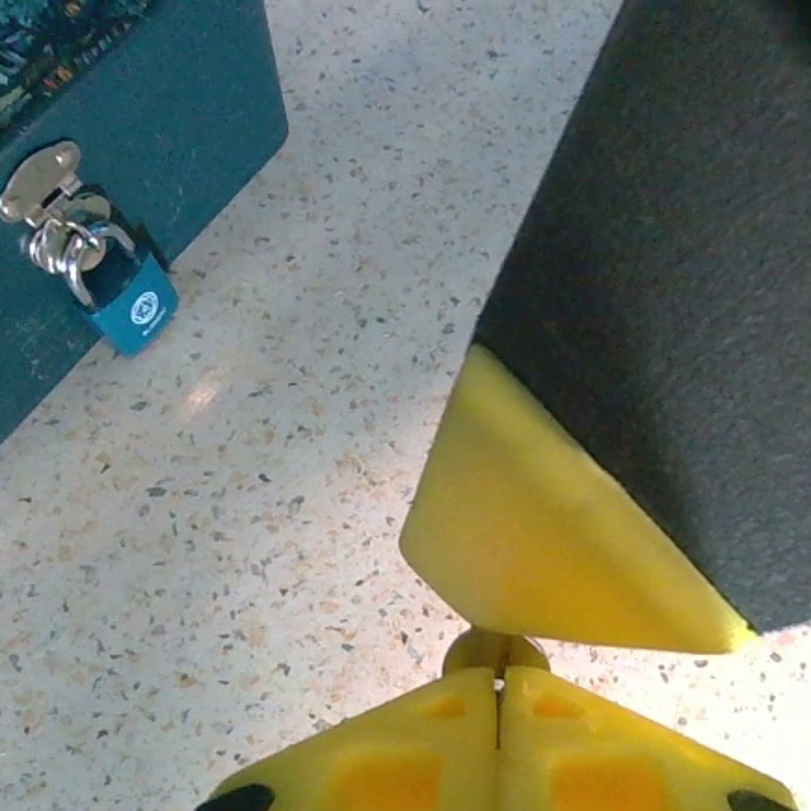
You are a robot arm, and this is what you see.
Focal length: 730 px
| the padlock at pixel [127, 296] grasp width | 1 inch. |
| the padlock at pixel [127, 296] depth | 8 inches. |
